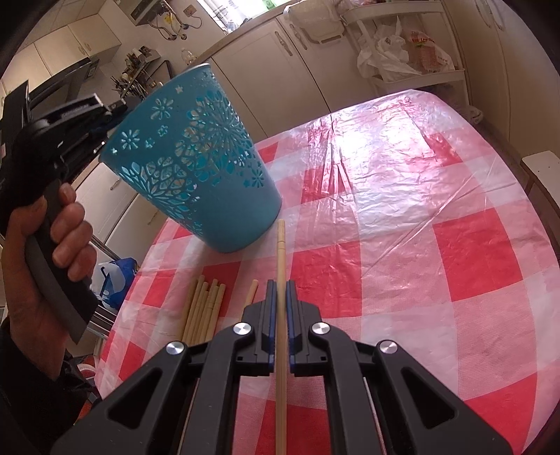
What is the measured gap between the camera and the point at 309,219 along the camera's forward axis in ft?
0.623

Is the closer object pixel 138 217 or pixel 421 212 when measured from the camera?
pixel 421 212

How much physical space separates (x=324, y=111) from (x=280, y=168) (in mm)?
840

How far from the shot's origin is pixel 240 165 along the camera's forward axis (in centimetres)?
17.1

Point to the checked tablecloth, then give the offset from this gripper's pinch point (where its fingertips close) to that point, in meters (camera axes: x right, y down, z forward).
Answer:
[403, 210], offset (0.090, -0.054, 0.014)

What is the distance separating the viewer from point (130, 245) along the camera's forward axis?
104.5cm

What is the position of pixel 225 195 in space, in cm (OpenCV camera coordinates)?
(-4.6, -3.2, 17.2)

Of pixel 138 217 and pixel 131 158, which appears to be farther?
pixel 138 217

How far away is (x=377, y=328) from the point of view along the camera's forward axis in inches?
4.14

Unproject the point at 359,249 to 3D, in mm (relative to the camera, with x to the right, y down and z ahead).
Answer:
(55, 11, 145)

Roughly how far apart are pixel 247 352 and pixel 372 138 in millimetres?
243

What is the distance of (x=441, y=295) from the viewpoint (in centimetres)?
9.4

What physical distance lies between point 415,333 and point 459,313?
0.028 metres

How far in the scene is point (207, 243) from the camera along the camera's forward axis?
0.219 meters

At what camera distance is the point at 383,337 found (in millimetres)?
100

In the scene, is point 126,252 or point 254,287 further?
point 126,252

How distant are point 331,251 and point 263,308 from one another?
0.081 metres

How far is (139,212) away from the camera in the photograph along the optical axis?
1.122 m
